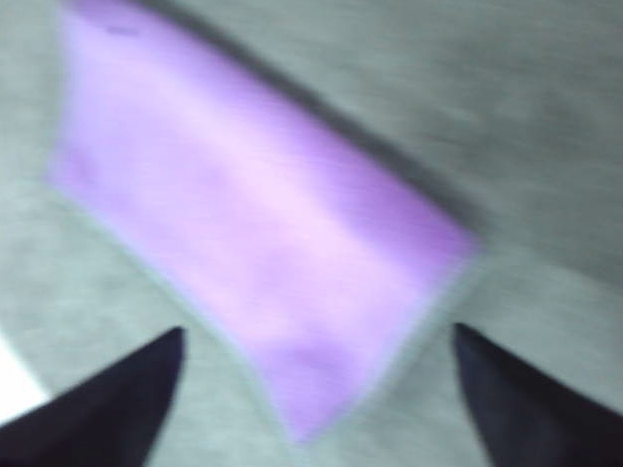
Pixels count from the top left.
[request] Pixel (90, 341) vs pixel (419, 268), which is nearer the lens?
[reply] Pixel (419, 268) is closest.
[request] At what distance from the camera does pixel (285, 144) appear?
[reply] Roughly 18.5 centimetres from the viewpoint.
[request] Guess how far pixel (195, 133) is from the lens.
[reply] 21.0 centimetres or so.
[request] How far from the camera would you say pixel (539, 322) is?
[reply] Somewhere near 15.9 centimetres.
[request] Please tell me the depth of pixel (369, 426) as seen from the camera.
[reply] I'd say 20.3 centimetres.
